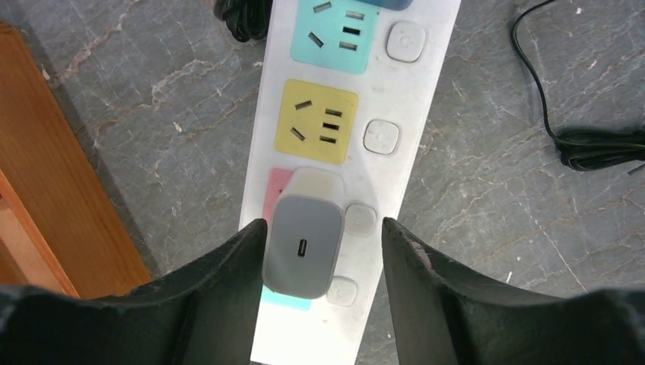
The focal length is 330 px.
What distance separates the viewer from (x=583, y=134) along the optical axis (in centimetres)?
16.9

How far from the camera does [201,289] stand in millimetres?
73

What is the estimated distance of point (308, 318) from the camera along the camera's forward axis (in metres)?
0.18

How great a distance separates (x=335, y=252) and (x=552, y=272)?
6.09 inches

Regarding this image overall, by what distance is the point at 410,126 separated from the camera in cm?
14.8

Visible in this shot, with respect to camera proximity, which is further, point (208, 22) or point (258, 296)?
point (208, 22)

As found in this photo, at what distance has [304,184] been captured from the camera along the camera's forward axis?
130 millimetres

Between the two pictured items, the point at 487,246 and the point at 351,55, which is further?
the point at 487,246

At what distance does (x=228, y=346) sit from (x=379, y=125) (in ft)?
0.35

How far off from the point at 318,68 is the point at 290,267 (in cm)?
8.5

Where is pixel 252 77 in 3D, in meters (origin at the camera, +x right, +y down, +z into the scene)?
(-0.040, -0.057, 0.177)

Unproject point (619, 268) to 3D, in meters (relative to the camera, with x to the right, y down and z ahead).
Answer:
(0.172, 0.050, 0.192)

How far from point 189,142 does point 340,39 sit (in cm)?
10.6

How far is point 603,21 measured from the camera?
0.16 m

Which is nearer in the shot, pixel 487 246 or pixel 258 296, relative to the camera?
pixel 258 296

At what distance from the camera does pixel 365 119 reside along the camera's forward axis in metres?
0.15

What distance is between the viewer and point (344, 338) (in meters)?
0.18
